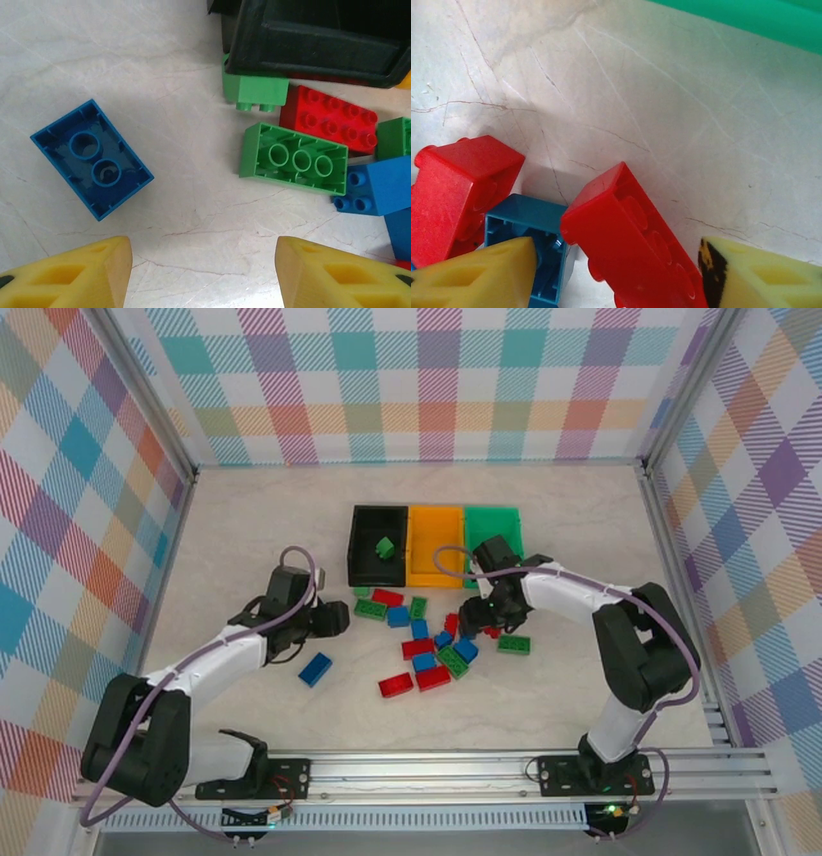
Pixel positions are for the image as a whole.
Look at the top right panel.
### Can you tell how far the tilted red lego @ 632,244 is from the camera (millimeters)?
71

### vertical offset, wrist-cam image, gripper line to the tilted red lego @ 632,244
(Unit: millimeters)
up 18

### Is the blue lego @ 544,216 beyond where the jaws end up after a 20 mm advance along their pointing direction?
no

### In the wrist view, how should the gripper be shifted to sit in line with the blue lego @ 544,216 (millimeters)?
left 28 / up 8

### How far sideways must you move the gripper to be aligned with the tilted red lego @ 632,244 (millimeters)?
right 4

